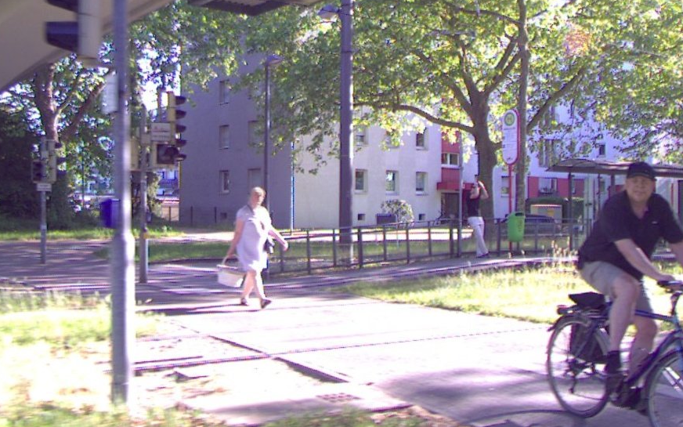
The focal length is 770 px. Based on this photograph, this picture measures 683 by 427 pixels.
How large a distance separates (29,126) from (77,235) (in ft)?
56.2

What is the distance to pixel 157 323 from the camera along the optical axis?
8.73 meters

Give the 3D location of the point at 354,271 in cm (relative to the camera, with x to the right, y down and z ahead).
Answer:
(23, 106, 1475)

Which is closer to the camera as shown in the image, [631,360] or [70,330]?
[631,360]

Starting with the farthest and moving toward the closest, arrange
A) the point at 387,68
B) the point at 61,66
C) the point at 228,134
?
the point at 228,134, the point at 61,66, the point at 387,68

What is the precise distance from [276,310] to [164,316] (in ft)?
5.10

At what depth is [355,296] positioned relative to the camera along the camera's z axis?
11.7 metres

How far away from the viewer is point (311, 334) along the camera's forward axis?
833 centimetres

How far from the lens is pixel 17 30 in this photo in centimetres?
1539

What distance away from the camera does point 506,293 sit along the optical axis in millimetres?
12095

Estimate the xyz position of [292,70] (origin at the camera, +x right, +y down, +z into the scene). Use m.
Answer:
(-1.64, -4.59, 25.59)

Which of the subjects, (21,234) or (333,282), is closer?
(333,282)

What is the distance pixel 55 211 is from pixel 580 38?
24.2 metres

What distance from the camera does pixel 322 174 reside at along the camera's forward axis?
44.4 meters

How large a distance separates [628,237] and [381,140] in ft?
110

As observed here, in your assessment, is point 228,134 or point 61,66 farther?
point 228,134

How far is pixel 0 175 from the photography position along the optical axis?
37.7m

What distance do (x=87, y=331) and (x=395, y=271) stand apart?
27.1ft

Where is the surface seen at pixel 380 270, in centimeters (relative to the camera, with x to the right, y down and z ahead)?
(74, 110, 1555)

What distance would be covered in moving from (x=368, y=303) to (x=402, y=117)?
127ft

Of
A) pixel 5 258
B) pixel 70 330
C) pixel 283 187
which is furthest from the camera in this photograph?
pixel 283 187

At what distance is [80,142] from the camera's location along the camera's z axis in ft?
162

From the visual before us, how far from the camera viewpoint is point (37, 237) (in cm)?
2647
